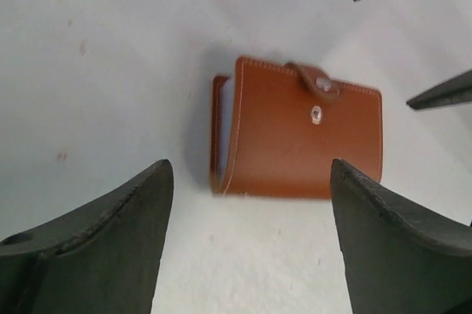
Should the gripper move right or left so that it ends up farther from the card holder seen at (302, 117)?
left
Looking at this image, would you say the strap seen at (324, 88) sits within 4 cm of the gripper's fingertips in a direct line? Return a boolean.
false
